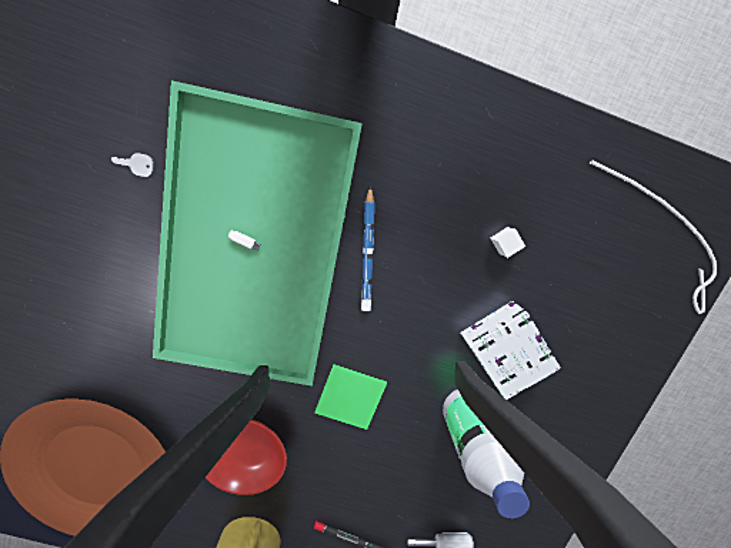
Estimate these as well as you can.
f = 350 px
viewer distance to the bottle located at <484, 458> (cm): 35.1
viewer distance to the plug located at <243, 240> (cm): 39.5
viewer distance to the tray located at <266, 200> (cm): 39.3
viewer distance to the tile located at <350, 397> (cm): 45.4
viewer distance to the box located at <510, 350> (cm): 40.1
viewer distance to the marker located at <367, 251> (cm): 40.0
